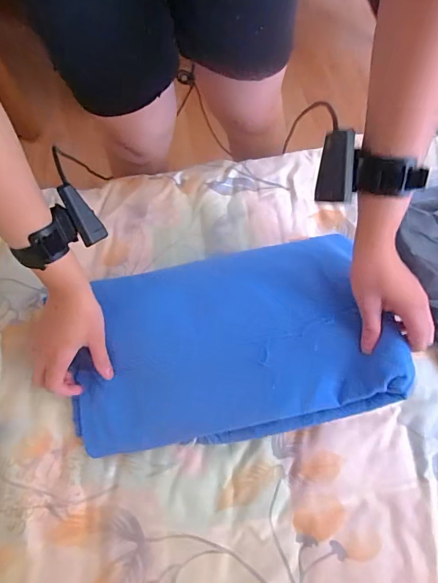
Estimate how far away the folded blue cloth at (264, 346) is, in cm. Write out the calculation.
Edges: (72, 408), (407, 341)
Real size ≈ 41.9 cm
Apparent size = sqrt((407 - 72)^2 + (408 - 341)^2) = 342 px
Focal length ≈ 410 px
Depth = focal length * real size / apparent size = 410 * 41.9 / 342 = 50.2 cm
